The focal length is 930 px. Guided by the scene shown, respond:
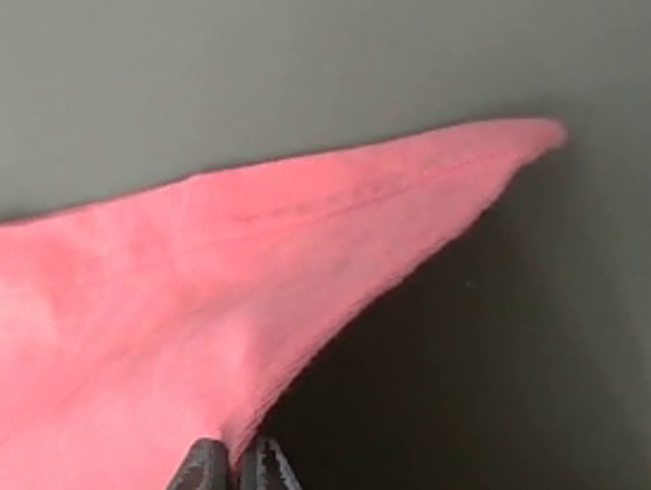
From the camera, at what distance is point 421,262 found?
0.723 feet

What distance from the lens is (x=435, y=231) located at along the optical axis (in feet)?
0.684

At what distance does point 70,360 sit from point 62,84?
8.0cm

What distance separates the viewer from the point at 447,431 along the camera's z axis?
0.722 feet

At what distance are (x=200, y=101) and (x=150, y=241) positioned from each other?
0.039 meters

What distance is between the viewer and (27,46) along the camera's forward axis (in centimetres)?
27.5

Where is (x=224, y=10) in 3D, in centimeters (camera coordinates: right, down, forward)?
(-2.6, -5.9, 24.2)

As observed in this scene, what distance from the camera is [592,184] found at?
0.201 m

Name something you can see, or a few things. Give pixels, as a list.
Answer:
- cloth [193, 329]

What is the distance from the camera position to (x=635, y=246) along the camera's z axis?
0.198 meters

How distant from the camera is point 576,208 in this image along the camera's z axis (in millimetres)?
203

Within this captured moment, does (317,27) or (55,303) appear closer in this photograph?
(317,27)

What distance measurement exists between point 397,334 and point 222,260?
0.048 m

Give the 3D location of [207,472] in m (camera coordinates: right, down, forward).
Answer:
(-0.016, 0.030, 0.122)

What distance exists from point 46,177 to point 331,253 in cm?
10.3

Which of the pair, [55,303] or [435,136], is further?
[55,303]

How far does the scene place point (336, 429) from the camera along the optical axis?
23.4 centimetres
